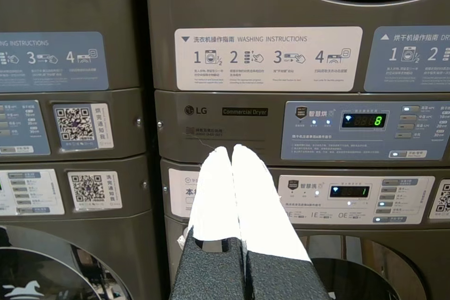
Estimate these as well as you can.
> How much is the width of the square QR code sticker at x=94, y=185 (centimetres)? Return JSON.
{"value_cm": 9.6}
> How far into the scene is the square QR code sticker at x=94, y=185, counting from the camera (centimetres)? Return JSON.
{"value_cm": 61.8}
